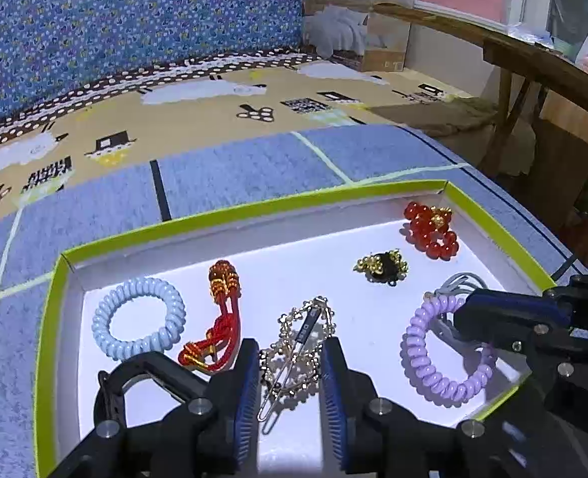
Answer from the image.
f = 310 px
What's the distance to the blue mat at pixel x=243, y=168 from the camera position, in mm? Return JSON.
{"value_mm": 271}

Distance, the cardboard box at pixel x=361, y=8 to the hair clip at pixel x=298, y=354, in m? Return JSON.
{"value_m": 1.243}

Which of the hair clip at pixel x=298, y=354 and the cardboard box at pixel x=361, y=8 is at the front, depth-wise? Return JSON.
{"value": "hair clip"}

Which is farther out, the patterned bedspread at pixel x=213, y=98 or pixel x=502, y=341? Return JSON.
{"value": "patterned bedspread at pixel x=213, y=98"}

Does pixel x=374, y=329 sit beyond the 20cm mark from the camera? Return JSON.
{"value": false}

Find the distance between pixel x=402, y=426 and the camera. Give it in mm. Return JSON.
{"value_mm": 65}

